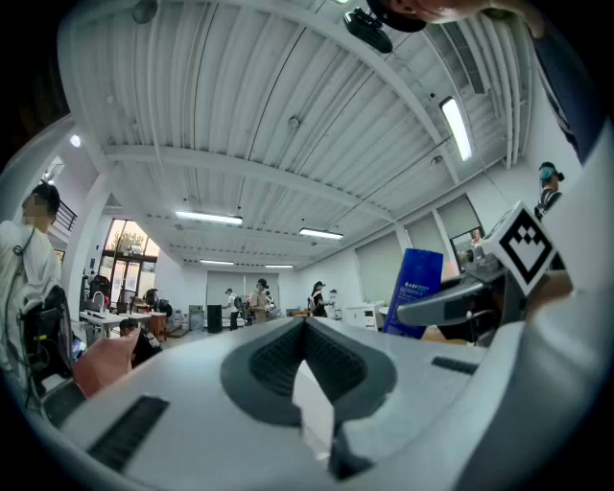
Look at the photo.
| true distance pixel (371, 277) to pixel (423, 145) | 3.43 m |
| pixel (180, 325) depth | 3.84 m |
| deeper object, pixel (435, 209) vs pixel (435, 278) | pixel (435, 209) |
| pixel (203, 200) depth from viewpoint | 2.22 m |
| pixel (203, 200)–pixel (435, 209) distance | 4.66 m |
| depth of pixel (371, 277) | 3.92 m |
